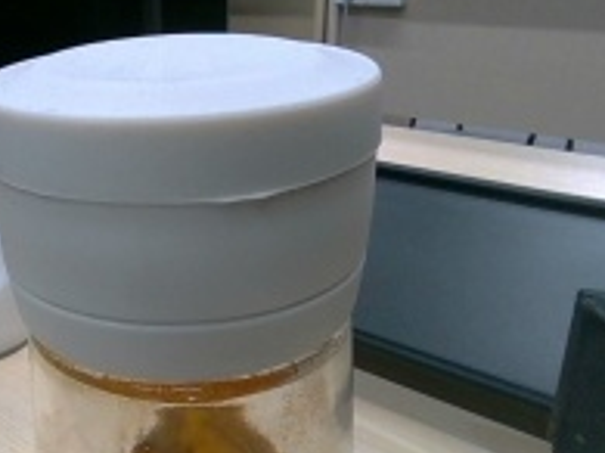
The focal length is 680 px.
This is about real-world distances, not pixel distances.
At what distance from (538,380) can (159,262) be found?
22.0 centimetres

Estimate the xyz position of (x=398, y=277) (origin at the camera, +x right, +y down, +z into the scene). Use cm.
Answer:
(4.3, 2.4, 32.8)

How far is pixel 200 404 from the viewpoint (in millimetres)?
89

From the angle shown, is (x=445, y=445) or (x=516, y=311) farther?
(x=516, y=311)

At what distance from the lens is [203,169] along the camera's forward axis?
73mm

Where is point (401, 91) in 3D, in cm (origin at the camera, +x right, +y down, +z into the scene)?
(24.4, -34.8, 185.8)

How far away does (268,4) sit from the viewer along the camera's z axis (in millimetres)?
1875

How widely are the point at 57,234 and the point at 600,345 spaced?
68 millimetres

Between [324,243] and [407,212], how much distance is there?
12.60 inches

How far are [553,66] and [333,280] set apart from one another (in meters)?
1.70

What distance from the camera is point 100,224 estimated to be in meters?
0.08

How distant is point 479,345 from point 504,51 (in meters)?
1.53

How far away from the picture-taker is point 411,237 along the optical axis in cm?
37.2

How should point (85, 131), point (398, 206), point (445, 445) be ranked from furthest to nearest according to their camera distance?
point (398, 206) → point (445, 445) → point (85, 131)

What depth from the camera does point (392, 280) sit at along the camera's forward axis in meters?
0.33

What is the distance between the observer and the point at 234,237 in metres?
0.08

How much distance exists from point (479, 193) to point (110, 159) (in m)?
0.38

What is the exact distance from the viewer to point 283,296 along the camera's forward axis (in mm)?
84

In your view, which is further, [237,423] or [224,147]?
[237,423]

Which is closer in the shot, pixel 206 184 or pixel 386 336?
pixel 206 184

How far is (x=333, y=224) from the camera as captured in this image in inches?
3.35

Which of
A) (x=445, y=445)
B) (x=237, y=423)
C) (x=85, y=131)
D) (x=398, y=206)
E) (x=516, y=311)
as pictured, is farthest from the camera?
(x=398, y=206)

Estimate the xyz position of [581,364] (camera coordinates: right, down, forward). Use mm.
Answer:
(35, 18, 94)
